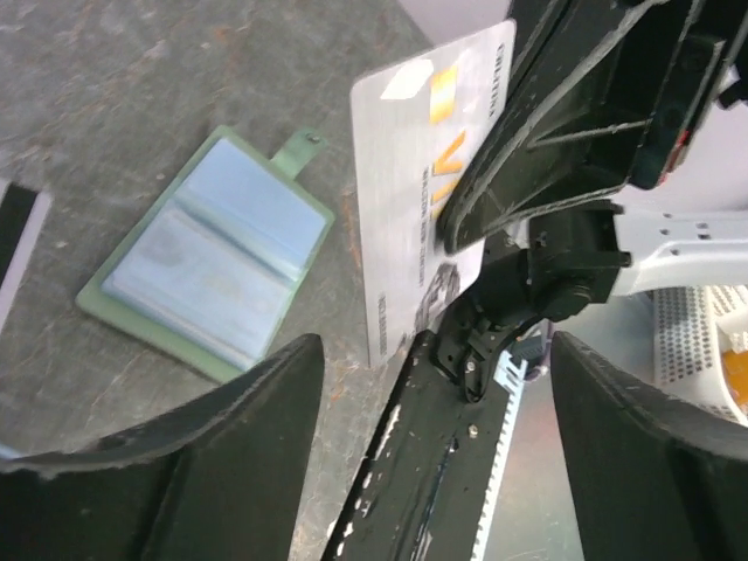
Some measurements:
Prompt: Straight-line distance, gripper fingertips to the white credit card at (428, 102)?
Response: 2.8 inches

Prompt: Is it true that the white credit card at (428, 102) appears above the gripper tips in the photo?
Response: yes

